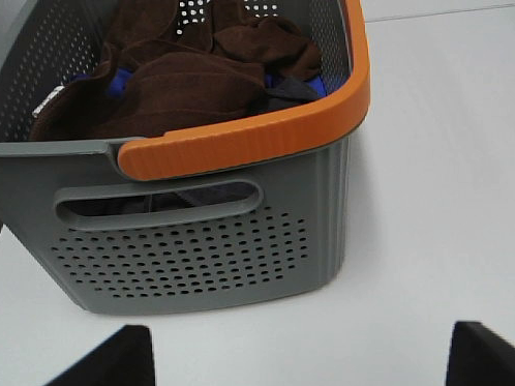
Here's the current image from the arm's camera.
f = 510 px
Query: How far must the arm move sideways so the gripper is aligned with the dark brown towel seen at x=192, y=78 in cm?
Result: 8.0 centimetres left.
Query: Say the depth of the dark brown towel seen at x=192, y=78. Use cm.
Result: 40.9 centimetres.
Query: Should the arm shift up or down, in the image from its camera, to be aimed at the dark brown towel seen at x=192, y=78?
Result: Up.
